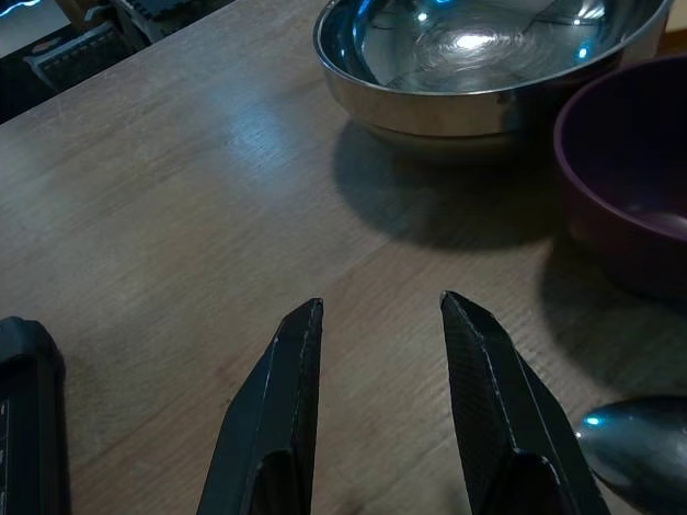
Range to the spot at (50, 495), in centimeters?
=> Around 17.3 centimeters
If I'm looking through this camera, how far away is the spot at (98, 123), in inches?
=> Around 15.7 inches
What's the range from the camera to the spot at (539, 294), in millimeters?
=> Around 188 millimeters
